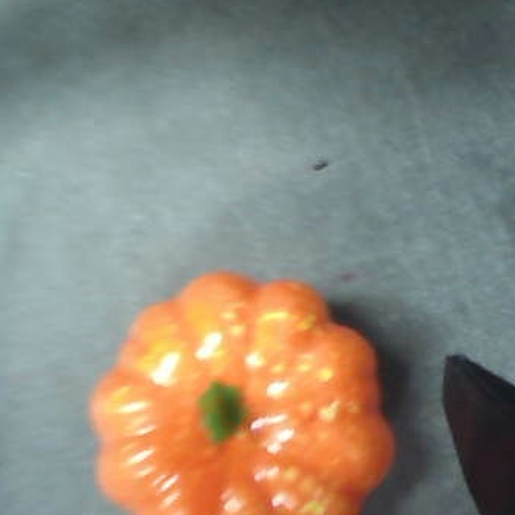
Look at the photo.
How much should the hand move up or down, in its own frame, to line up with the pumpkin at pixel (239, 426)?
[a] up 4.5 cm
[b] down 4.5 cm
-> b
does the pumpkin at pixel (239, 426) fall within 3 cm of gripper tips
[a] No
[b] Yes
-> a
